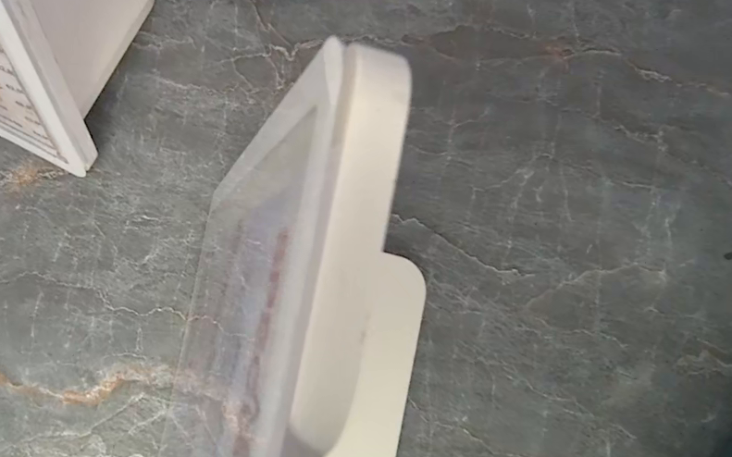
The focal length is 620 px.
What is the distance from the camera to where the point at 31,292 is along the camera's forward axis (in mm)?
287

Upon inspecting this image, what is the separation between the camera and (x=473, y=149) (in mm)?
314

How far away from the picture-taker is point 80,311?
0.288m

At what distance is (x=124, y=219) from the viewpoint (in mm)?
296

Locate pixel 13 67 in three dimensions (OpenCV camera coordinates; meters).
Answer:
(-0.139, -0.060, 0.222)

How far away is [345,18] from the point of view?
1.043ft

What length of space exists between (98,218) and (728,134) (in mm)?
293

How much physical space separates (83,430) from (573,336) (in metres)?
0.232

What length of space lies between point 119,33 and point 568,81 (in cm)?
21.5

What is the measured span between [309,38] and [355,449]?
18.5cm

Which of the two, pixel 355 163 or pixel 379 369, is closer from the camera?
pixel 355 163

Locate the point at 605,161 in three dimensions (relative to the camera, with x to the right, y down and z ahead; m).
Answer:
(0.103, -0.028, 0.318)

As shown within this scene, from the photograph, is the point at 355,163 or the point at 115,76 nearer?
the point at 355,163

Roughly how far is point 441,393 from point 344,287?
22.2 cm

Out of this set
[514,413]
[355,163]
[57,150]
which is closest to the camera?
[355,163]

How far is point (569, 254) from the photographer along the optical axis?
1.021 feet

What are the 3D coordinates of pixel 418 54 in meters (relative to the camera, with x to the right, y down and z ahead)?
(0.021, -0.079, 0.318)

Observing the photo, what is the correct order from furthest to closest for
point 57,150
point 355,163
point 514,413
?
point 514,413, point 57,150, point 355,163

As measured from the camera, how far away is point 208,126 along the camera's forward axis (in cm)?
30.6

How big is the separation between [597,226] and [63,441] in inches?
10.56

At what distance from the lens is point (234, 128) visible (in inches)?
12.08

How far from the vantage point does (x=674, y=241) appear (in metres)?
0.315
